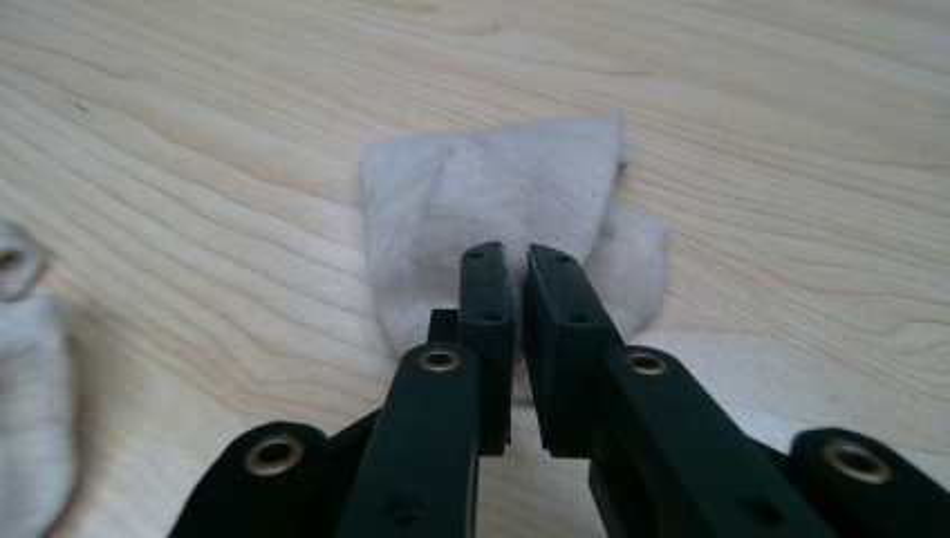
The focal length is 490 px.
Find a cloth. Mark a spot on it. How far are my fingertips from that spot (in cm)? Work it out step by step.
Where the fingertips would meet: at (512, 297), depth ≈ 11.2 cm
Cloth: at (509, 184), depth ≈ 13.7 cm
Forward = object depth - fingertip depth = 13.7 - 11.2 = 2.5 cm
Right of the fingertips ≈ 0.1 cm
Down from the fingertips ≈ -3.0 cm
Straight-line distance = sqrt(forward^2 + right^2 + down^2) = sqrt(2.5^2 + 0.1^2 + (-3.0)^2) = 3.9 cm
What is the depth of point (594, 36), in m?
0.21
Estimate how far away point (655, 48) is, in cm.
20.3
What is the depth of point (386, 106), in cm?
18.5
